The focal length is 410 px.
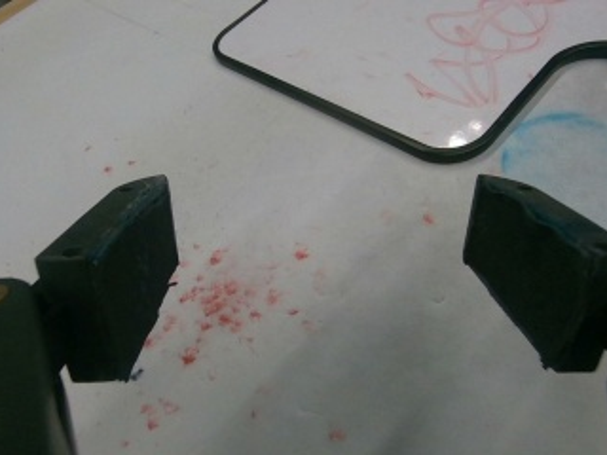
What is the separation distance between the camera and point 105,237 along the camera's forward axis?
76mm

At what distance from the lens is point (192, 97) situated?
211 millimetres

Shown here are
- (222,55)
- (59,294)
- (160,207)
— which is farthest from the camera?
(222,55)

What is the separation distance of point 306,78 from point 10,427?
177 millimetres

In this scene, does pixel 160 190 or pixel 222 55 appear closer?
pixel 160 190

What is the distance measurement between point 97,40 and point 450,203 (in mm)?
252

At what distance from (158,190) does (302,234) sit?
6.4 centimetres

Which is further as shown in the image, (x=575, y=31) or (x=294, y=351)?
(x=575, y=31)

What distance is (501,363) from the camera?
0.114m

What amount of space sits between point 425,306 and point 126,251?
0.088m

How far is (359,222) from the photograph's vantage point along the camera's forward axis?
0.487ft

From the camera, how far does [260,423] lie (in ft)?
0.392

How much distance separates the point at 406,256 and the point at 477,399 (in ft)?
0.154

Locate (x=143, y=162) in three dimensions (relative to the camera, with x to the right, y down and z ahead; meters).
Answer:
(-0.075, -0.031, 0.193)

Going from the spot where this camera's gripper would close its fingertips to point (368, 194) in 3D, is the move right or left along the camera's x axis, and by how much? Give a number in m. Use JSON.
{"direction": "right", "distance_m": 0.021}

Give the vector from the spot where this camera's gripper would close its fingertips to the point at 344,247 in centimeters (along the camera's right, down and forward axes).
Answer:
(1.0, 1.2, 3.7)

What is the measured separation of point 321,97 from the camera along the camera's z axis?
0.603 ft

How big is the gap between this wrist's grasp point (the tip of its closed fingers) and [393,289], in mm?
43

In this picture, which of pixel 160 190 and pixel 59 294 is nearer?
pixel 59 294

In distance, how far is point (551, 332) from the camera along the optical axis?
7.9cm

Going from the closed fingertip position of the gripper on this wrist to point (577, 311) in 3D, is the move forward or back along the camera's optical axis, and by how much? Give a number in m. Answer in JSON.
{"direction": "back", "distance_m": 0.035}

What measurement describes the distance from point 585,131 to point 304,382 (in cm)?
13.1

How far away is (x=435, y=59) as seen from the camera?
180 millimetres

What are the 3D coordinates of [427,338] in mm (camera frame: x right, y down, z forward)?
(37, 33, 122)

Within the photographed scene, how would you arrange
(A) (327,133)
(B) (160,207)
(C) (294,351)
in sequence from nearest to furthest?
(B) (160,207)
(C) (294,351)
(A) (327,133)

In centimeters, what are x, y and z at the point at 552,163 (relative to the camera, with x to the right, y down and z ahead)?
(8.7, -2.2, 14.3)

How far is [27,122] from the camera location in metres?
0.234
